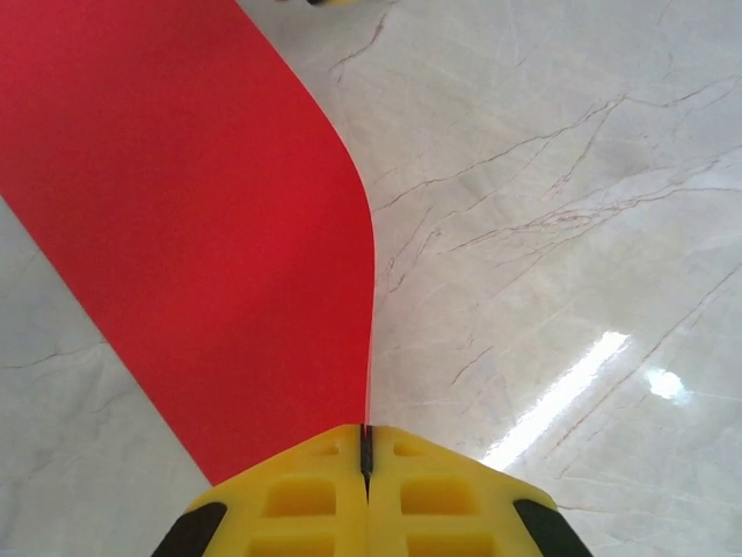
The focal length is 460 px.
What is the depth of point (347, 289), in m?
0.14
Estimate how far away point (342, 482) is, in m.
0.07
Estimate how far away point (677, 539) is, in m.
0.14
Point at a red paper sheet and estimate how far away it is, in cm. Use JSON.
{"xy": [176, 173], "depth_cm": 14.6}
